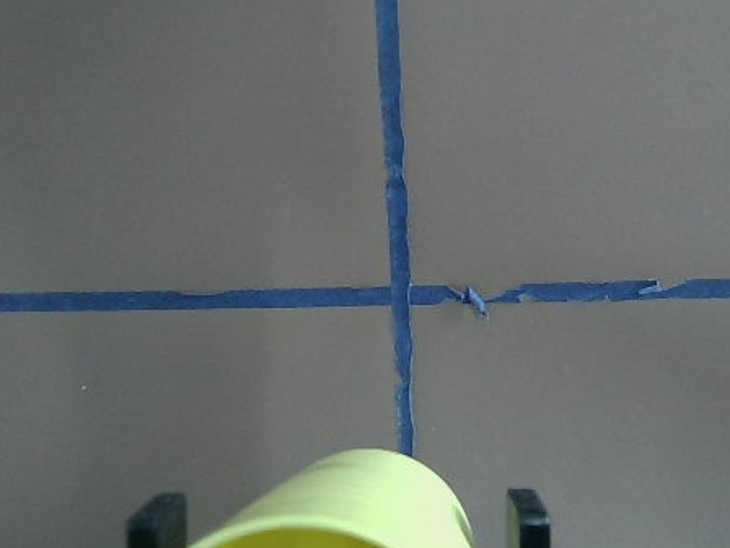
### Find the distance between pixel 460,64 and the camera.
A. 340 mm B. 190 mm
A. 340 mm

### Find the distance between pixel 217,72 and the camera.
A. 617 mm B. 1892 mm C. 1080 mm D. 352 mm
D. 352 mm

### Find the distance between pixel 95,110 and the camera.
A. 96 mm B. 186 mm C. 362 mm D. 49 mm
C. 362 mm

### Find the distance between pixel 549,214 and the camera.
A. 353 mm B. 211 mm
A. 353 mm

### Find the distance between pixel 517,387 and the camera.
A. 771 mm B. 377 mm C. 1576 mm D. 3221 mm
B. 377 mm

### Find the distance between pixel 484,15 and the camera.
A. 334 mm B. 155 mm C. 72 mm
A. 334 mm

